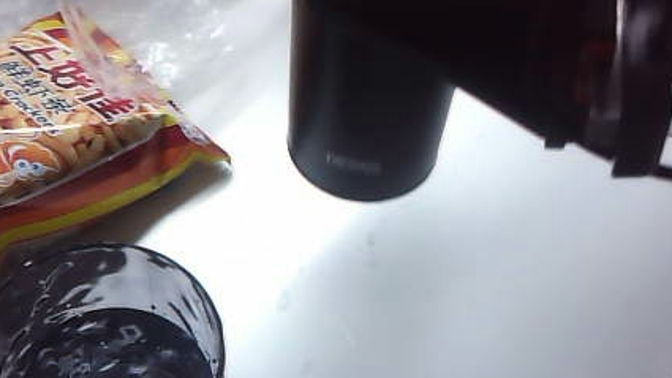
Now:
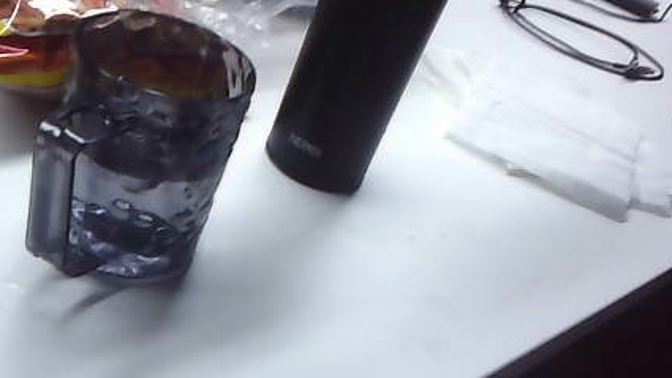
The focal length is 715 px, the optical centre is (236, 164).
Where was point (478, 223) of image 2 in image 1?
[547, 234]
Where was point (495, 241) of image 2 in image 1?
[574, 257]
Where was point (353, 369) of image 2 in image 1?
out of view
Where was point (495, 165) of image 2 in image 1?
hidden
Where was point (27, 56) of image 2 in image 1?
out of view
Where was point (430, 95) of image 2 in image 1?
hidden
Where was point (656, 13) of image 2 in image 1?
out of view
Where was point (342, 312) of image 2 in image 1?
out of view
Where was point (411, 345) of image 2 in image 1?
out of view
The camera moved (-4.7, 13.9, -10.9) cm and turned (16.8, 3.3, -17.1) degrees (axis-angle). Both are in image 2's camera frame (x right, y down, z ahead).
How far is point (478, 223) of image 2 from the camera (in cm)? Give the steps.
In image 1: (547, 234)
Lens distortion: small
With the camera's turn undone = (547, 234) rotated by (-16.8, -3.3, 17.1) degrees = (457, 544)
Parallax in y = 544 − 223 = 321 px
Pixels from centre = 544 − 164 = 380 px
Depth = (focal length × move down − pixels from centre × move ahead) / parallax = (715 × 13.9 − 380 × (-10.9)) / 321 = (9938.5 − (-4142)) / 321 = 14080.5 / 321 = 43.9 cm
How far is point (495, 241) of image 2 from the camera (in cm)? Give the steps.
In image 1: (574, 257)
Lens distortion: small
With the camera's turn undone = (574, 257) rotated by (-16.8, -3.3, 17.1) degrees = (480, 579)
Parallax in y = 579 − 241 = 338 px
Pixels from centre = 579 − 164 = 415 px
Depth = (focal length × move down − pixels from centre × move ahead) / parallax = (715 × 13.9 − 415 × (-10.9)) / 338 = (9938.5 − (-4523.5)) / 338 = 14462 / 338 = 42.8 cm
